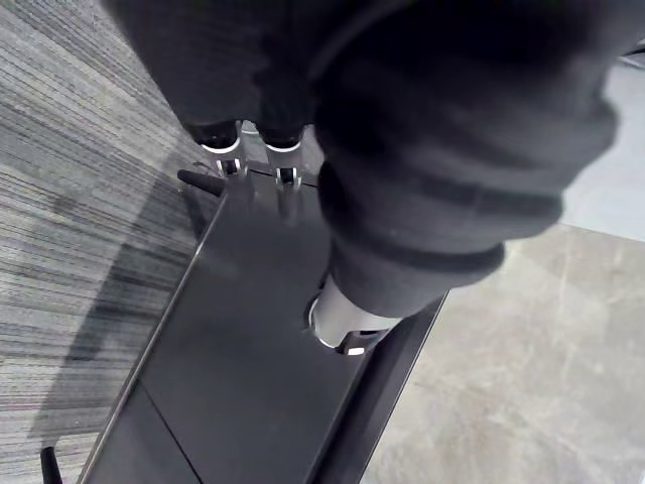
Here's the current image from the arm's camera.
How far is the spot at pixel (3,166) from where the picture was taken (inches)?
approximately 18.1 inches
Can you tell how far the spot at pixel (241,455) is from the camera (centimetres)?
approximately 31.2 centimetres
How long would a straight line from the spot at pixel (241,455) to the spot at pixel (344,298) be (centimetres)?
approximately 30.1 centimetres
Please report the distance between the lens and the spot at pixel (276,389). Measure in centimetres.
approximately 31.2 centimetres
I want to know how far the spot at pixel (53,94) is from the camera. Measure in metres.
approximately 0.475 metres
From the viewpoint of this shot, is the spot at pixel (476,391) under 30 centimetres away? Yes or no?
yes
